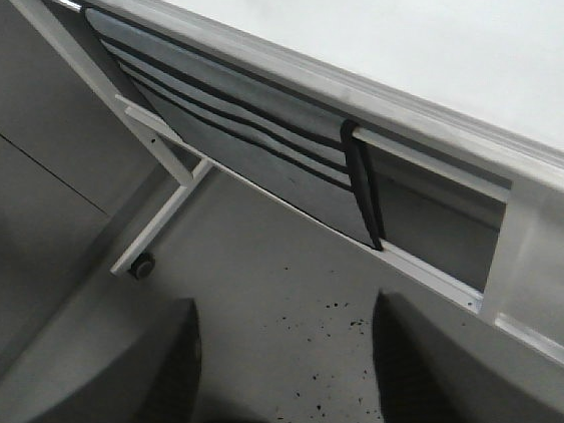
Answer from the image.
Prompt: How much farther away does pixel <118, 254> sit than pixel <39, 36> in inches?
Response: About 16.0 inches.

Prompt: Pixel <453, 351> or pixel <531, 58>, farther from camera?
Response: Pixel <531, 58>.

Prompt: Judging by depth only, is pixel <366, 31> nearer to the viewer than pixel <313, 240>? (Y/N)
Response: Y.

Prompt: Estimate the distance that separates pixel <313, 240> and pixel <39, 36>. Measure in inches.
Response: About 27.3 inches.

